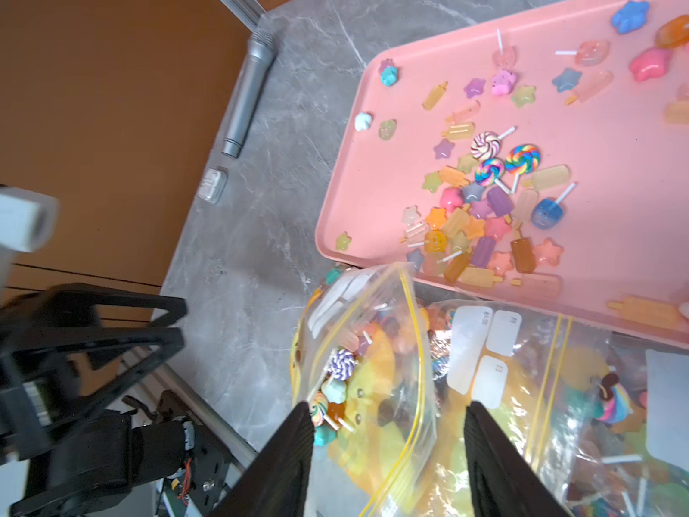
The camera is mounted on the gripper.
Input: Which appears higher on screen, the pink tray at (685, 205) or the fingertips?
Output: the pink tray at (685, 205)
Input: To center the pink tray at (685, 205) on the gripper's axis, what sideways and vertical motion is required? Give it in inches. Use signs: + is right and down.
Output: 8, -1
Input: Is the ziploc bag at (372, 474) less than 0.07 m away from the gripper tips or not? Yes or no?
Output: no
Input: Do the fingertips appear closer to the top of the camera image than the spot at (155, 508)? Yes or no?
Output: yes
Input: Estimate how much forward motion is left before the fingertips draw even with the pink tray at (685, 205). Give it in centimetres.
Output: 13
